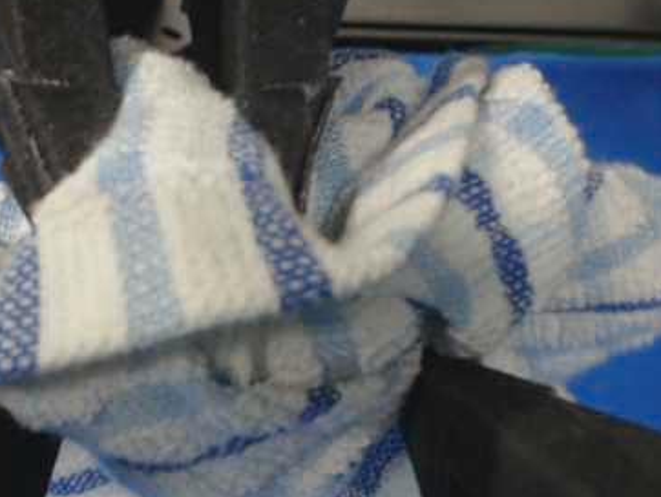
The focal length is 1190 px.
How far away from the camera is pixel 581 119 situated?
59.3cm

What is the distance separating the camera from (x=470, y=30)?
2.069ft

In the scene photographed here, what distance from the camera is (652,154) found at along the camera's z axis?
0.58 m

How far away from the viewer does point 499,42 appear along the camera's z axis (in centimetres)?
62.5

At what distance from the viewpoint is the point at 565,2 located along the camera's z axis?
0.69m

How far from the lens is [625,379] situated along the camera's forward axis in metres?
0.48

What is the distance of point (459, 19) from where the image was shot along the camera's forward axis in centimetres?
64.2

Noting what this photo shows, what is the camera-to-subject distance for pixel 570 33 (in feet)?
2.10
